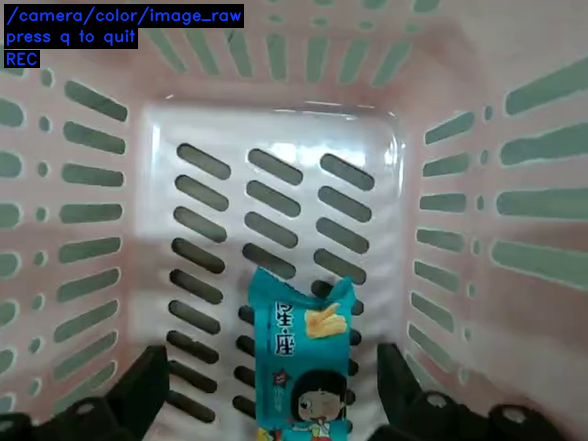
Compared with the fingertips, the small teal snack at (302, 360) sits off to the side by 1.2 cm right.
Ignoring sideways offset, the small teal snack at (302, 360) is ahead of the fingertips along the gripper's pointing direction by 1.4 cm.
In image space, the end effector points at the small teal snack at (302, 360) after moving down.
